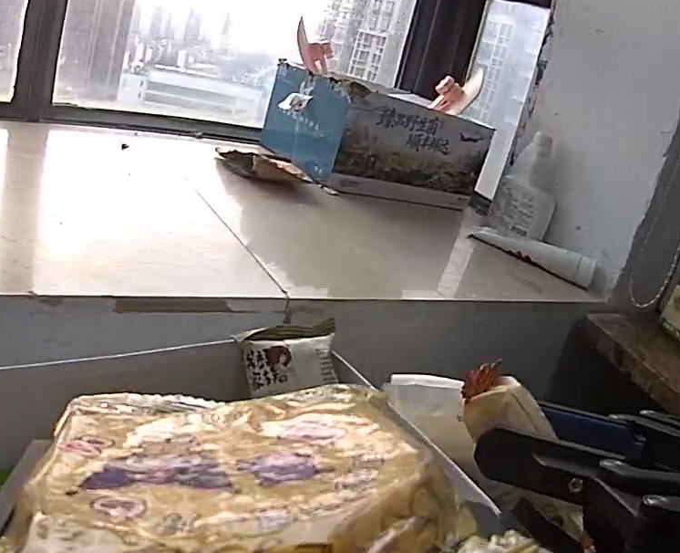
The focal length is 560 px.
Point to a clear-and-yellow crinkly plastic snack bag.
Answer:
[240, 518]

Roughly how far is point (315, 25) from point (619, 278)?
26.64 inches

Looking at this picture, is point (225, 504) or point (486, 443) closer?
point (225, 504)

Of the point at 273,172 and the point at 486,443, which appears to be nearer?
the point at 486,443

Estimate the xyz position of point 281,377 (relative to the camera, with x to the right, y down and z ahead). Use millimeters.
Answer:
(-39, 67, 371)

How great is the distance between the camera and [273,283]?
47.1cm

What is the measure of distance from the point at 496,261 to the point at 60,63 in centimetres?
72.2

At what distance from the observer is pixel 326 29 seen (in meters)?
0.983

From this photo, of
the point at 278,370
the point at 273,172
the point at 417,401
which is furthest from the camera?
the point at 273,172

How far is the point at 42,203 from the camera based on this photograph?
18.85 inches

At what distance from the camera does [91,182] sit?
562mm

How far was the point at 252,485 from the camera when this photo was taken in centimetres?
8.1

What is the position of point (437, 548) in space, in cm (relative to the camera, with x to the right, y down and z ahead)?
(1.6, 4.0, 7.7)

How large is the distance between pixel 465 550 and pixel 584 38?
0.919 metres

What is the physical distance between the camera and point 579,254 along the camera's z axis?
821mm

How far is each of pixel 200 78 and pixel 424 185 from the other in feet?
1.370

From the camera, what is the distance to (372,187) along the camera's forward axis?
2.760ft

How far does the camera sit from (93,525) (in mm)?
65
